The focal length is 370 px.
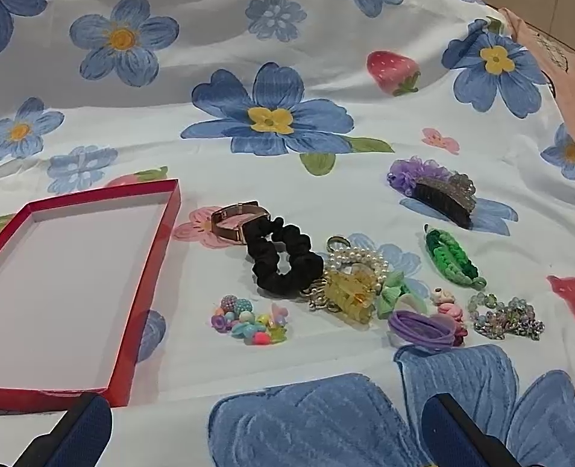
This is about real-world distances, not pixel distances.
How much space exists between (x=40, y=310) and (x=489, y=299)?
0.40 metres

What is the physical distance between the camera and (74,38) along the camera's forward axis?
0.48m

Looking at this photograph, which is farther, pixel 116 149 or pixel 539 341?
pixel 116 149

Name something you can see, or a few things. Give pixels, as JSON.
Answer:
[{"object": "green braided band", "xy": [454, 255]}, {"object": "pearl bracelet", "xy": [358, 257]}, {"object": "black scrunchie", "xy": [284, 257]}, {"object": "purple hair tie", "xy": [419, 328]}, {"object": "beaded chain", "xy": [505, 319]}, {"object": "empty red tray", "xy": [138, 285]}]

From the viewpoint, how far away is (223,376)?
0.22 m

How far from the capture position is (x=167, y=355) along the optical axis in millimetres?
231

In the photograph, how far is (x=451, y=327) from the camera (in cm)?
24.2

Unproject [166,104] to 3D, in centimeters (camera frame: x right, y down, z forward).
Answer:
(-20.2, -22.6, 58.7)

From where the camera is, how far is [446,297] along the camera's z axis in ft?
0.94

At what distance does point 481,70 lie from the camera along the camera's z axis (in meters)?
0.67

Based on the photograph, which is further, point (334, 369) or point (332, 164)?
point (332, 164)

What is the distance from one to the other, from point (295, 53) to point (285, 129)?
0.17m

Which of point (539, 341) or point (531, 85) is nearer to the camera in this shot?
point (539, 341)

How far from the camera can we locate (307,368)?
8.76 inches

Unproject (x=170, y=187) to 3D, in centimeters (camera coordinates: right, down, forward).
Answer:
(-13.5, -5.6, 41.6)

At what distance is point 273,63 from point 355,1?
22.6cm

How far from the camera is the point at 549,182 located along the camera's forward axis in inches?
21.91

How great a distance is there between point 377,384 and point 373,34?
69.3 cm
